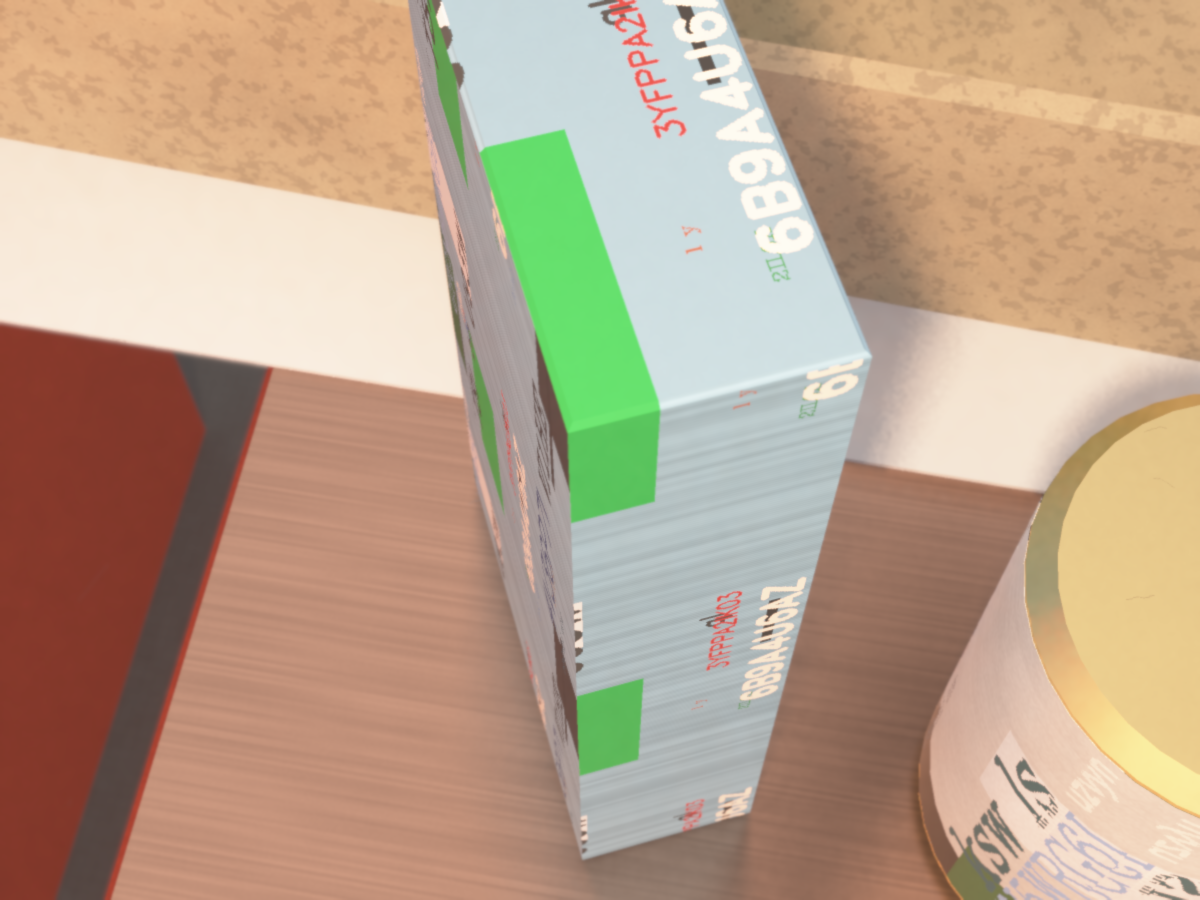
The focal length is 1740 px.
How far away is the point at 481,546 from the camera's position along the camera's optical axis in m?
0.39

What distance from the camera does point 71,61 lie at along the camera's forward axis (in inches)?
15.91

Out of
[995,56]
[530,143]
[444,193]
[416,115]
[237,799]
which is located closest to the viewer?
[530,143]

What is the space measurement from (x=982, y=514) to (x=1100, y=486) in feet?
0.40

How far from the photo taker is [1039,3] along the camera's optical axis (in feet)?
1.50

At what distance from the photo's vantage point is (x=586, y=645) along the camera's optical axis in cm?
25.1

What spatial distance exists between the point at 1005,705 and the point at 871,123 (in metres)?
0.13

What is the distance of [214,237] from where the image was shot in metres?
0.42

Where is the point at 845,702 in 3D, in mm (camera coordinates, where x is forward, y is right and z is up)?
(371, 52, -54)

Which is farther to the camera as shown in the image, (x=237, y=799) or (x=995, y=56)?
(x=995, y=56)

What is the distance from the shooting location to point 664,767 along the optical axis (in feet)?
1.03

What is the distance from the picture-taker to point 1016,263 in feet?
1.28

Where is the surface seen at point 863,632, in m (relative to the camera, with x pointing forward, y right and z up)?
(0.378, 0.057, -0.040)

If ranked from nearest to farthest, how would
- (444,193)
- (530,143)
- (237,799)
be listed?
(530,143) → (444,193) → (237,799)

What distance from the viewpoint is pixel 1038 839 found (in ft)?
0.97

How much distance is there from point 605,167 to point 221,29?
0.656 ft

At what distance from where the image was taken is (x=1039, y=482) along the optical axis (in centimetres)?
39.4

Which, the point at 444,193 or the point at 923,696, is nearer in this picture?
the point at 444,193

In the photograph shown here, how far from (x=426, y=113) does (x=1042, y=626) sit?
0.12 m

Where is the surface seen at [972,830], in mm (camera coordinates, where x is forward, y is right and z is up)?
(322, 69, -70)

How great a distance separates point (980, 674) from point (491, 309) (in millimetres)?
112

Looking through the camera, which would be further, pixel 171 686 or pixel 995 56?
pixel 995 56

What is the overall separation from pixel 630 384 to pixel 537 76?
0.149 feet
